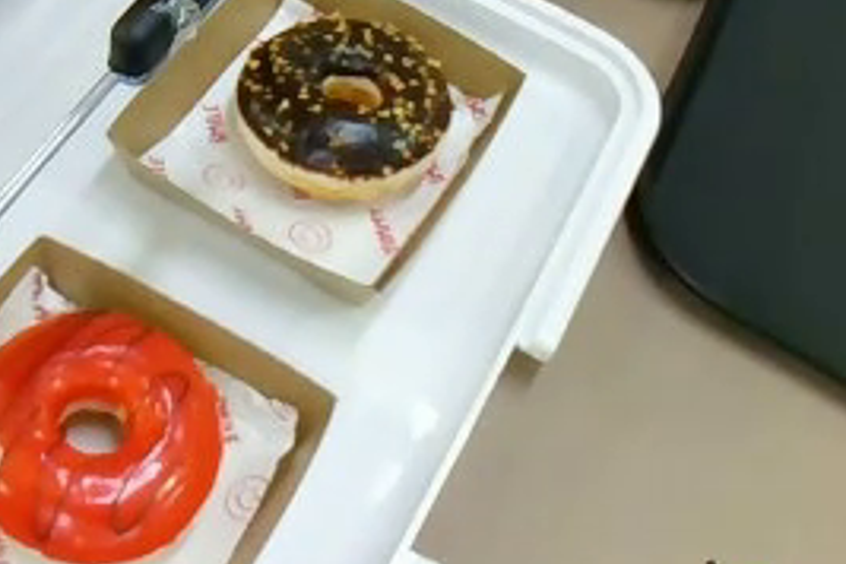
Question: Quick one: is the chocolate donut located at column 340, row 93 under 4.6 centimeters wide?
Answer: no

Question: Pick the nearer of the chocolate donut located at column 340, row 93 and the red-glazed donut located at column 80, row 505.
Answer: the red-glazed donut

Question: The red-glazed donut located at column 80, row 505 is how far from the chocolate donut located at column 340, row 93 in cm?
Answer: 21.3 centimeters

